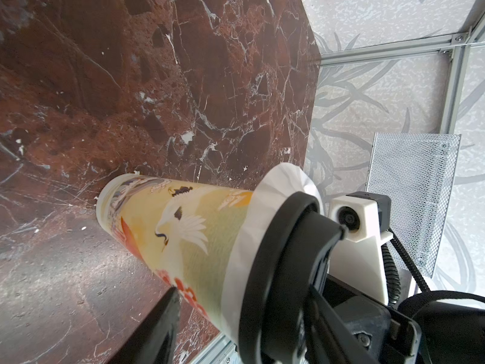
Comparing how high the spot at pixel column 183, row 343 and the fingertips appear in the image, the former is lower.
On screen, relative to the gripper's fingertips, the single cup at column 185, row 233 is higher.
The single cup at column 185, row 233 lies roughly 4 cm from the fingertips.
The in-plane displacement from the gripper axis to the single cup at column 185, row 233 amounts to 2 cm left and 2 cm up.
